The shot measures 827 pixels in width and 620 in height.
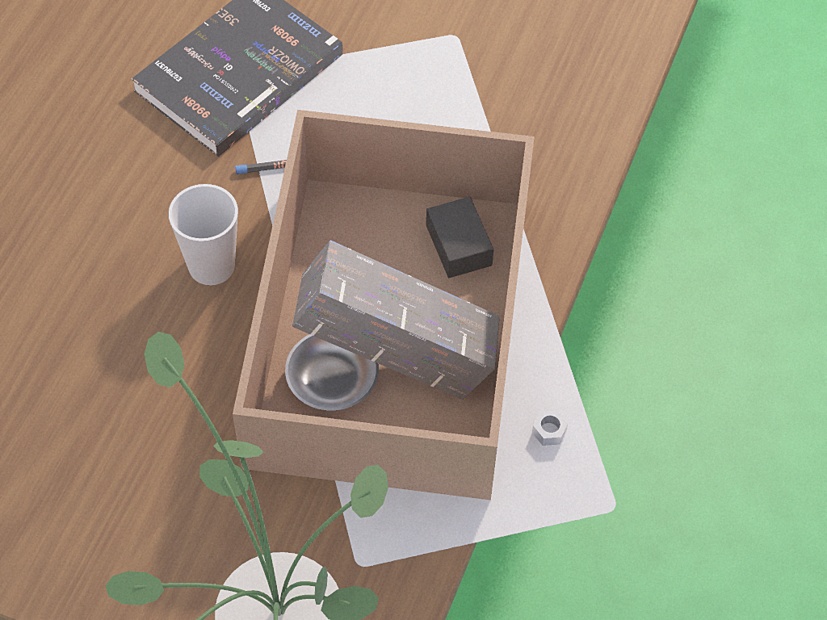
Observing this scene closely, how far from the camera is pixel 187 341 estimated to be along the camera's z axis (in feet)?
6.094

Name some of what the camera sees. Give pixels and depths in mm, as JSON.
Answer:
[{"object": "cup", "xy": [206, 221], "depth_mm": 1883}, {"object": "bowl", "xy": [329, 374], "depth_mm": 1830}]

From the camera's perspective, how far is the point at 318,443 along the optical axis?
1.705 m

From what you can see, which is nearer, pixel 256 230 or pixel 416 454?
pixel 416 454

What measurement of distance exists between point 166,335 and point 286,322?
1.550ft

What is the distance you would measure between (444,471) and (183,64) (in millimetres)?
626

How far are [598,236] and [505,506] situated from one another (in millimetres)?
355

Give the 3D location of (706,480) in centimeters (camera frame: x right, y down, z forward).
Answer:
(43.3, 25.3, 253.8)

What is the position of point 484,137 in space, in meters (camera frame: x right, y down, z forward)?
(0.076, -0.187, 1.858)

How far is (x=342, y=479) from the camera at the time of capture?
5.802 ft

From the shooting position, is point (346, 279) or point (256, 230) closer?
point (346, 279)

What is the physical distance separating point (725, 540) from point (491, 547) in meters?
0.340

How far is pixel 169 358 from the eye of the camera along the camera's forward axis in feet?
4.556

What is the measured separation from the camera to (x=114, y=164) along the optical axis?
198.0cm

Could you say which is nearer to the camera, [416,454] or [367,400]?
[416,454]

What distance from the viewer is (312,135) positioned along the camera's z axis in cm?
189.5

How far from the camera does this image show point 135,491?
69.42 inches

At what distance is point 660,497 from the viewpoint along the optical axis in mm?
2522
